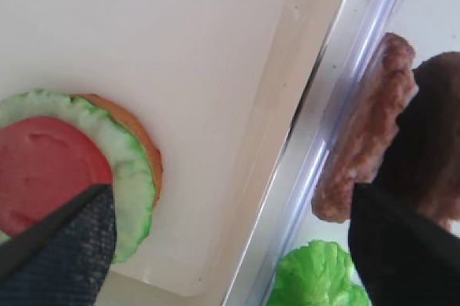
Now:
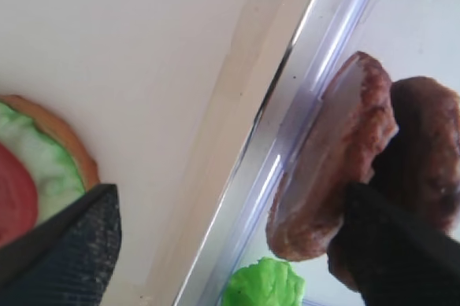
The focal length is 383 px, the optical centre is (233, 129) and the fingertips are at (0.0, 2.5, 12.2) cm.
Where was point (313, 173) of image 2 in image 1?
[345, 135]
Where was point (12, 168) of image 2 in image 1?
[92, 154]
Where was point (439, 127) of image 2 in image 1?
out of view
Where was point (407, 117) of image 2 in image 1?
[439, 86]
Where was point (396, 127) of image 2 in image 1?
[416, 86]
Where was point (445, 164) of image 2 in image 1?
out of view
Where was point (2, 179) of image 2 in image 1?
[84, 163]
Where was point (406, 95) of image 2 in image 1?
[436, 68]
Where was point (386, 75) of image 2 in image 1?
[409, 47]
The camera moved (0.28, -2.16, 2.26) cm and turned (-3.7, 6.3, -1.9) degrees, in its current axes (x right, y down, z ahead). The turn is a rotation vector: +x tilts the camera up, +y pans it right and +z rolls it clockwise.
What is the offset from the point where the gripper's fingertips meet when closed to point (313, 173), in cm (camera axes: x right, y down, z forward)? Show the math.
Same point in image 1: (345, 135)
Lens distortion: small
Without the rotation = (345, 135) rotated by (3.7, -6.3, 1.9) degrees = (301, 113)
Disparity in y = 113 - 173 = -60 px
Pixels from centre = 113 - 129 = -16 px
Depth = (focal length × move down - pixels from centre × move ahead) / disparity = (383 × (-2.16) - (-16) × 2.26) / (-60) = (-827.28 - (-36.16)) / (-60) = -791.12 / (-60) = 13.2 cm
Right of the camera = (x - centre x) × depth / focal length = (313 - 233) × 13.2 / 383 = 2.8 cm
Down from the camera = (y - centre y) × depth / focal length = (173 - 129) × 13.2 / 383 = 1.5 cm
From the fingertips = (right, down, depth) - fingertips = (2.8, 1.5, 13.2) - (0.0, 2.5, 12.2) = (2.8, -1.0, 1.0) cm
Between the fingers? maybe
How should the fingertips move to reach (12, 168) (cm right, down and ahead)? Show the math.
Same point in image 1: (92, 154)
Lens distortion: small
Without the rotation = (92, 154) rotated by (3.7, -6.3, 1.9) degrees = (42, 124)
Disparity in y = 124 - 168 = -44 px
Pixels from centre = 124 - 129 = -5 px
Depth = (focal length × move down - pixels from centre × move ahead) / disparity = (383 × (-2.16) - (-5) × 2.26) / (-44) = (-827.28 - (-11.3)) / (-44) = -815.98 / (-44) = 18.5 cm
Right of the camera ≈ -10.5 cm
Down from the camera ≈ 1.9 cm
From the fingertips = (right, down, depth) - fingertips = (-10.5, 1.9, 18.5) - (0.0, 2.5, 12.2) = (-10.5, -0.6, 6.3) cm
Between the fingers? no
